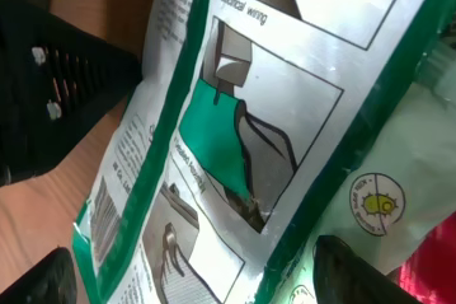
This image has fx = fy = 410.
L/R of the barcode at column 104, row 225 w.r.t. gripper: Left
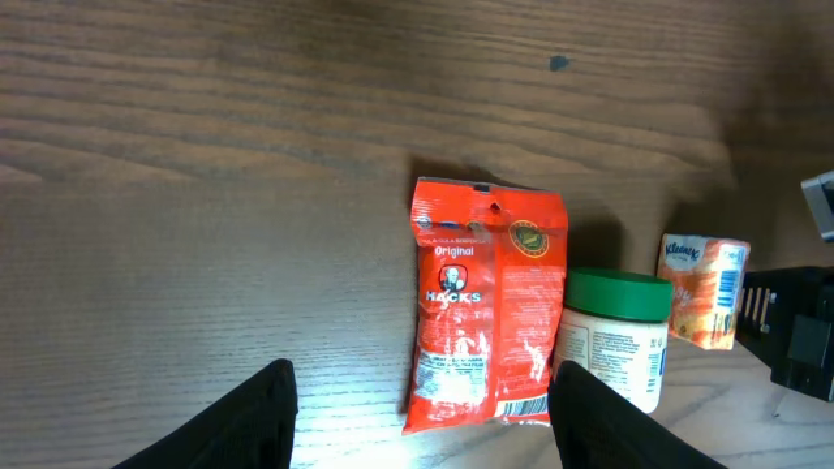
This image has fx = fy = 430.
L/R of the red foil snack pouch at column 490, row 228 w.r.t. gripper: Right
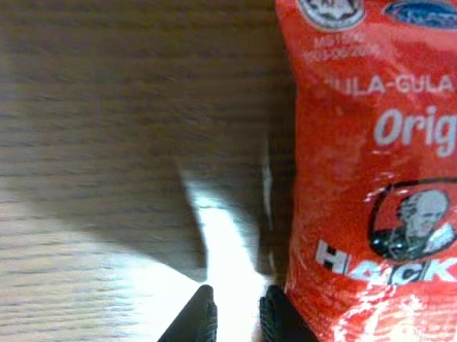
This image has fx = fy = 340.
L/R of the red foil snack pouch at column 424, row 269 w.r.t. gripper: Right
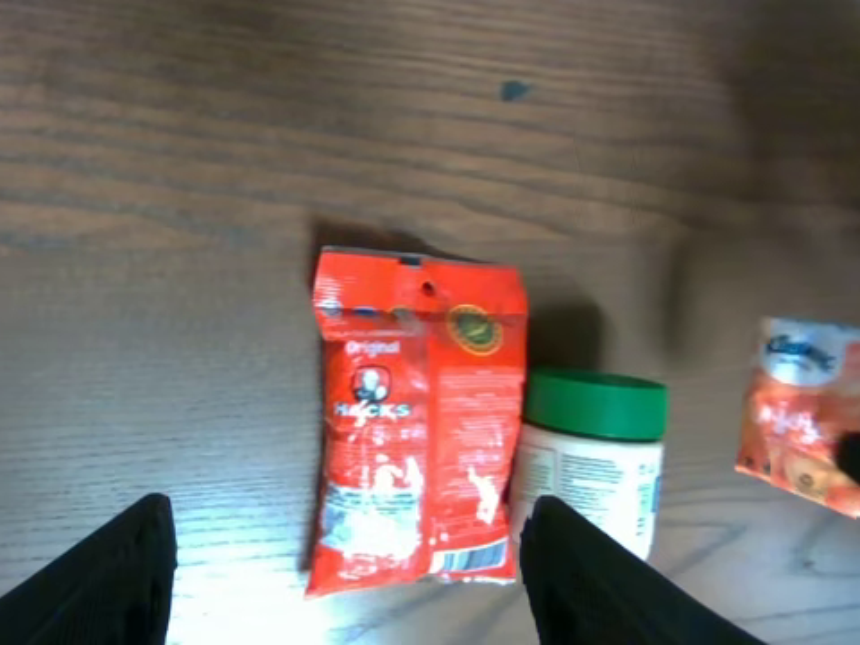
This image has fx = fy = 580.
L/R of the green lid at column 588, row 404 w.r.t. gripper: Right
